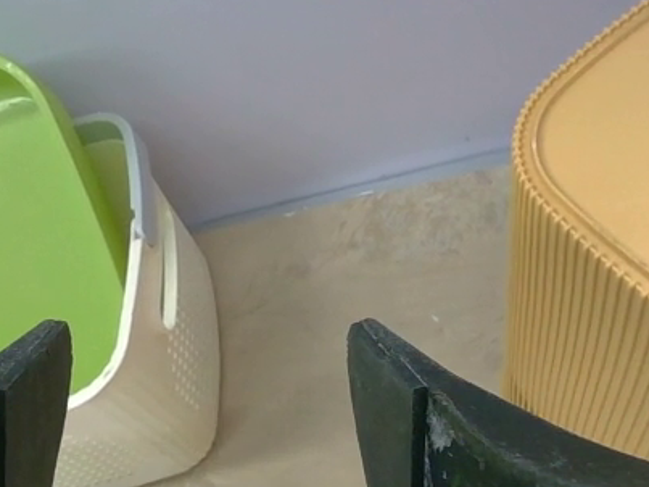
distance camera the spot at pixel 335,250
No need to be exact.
It's about 26 in away.
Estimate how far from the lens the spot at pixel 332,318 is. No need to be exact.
It's about 25 in away.
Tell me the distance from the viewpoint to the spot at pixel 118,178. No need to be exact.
Depth: 22 in.
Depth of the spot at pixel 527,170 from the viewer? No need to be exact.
It's about 12 in away.
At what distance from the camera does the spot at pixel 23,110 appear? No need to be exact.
That's 22 in.
